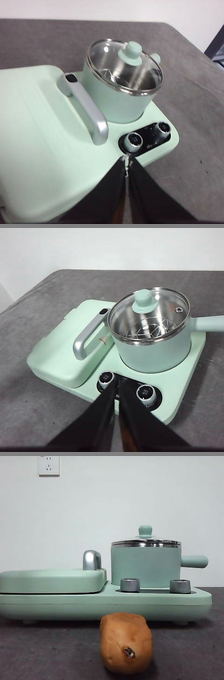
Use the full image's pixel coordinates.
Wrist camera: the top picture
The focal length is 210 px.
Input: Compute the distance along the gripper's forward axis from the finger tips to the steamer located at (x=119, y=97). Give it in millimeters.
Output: 253 mm.
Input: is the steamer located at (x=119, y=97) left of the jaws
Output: Yes.
